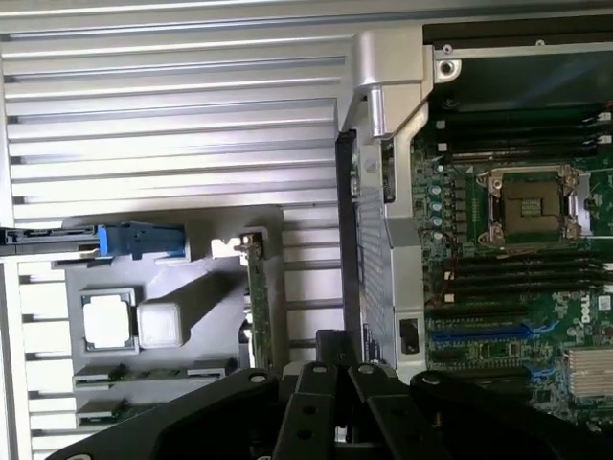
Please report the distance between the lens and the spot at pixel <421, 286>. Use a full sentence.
The camera is separated from the spot at pixel <421, 286> by 20 cm.

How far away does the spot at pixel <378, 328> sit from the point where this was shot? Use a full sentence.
From the look of it, the spot at pixel <378, 328> is 26 cm from the camera.

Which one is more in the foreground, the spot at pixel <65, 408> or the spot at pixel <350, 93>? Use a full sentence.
Between the spot at pixel <65, 408> and the spot at pixel <350, 93>, the one closer to the camera is the spot at pixel <350, 93>.

